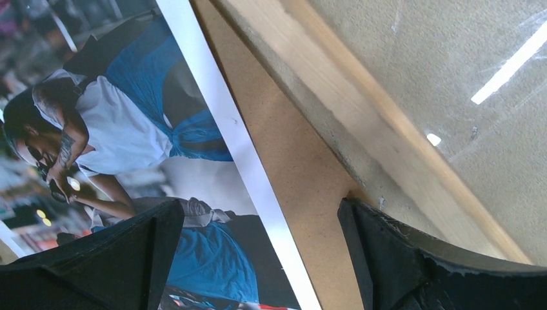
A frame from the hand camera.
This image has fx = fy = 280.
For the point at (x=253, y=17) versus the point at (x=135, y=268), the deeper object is the point at (x=253, y=17).
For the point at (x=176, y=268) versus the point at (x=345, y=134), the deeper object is the point at (x=176, y=268).
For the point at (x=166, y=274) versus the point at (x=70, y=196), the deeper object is the point at (x=70, y=196).
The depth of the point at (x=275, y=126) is 14.3 centimetres.
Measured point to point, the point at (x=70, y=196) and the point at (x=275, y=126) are 17.8 centimetres apart.
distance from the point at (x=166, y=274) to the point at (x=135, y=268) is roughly 3.2 centimetres
